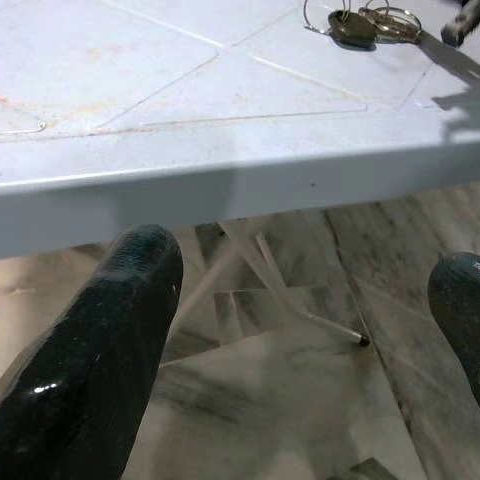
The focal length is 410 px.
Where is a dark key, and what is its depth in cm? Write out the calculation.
Location: (352, 30)
Edge pixels: (330, 24), (376, 35)
Apparent span = sqrt((376 - 330)^2 + (35 - 24)^2) = 47 px
True span: about 3.3 cm
Depth = focal length * true span / apparent span = 410 * 3.3 / 47 = 28.8 cm
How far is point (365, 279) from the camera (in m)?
1.035
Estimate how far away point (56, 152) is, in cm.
17.4
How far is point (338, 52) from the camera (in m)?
0.274
